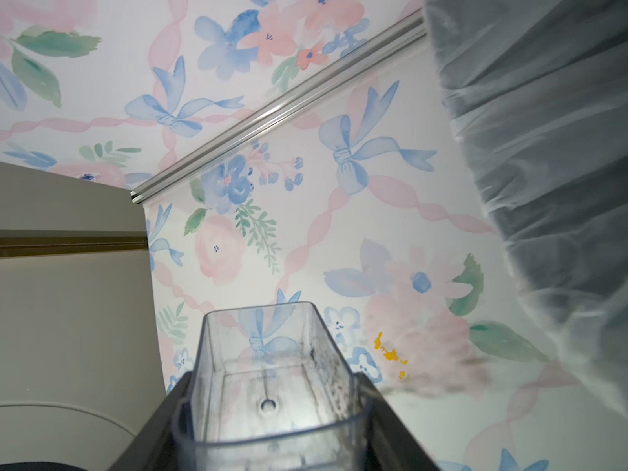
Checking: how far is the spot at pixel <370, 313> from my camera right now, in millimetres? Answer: 469 millimetres.
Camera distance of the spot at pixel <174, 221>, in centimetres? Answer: 62.9 centimetres.
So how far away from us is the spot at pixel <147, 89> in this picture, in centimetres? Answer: 38.7 centimetres.
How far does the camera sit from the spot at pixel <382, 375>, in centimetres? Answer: 45.7 centimetres.
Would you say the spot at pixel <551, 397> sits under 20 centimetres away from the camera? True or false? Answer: False.
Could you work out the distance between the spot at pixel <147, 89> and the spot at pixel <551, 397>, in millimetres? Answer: 714 millimetres.
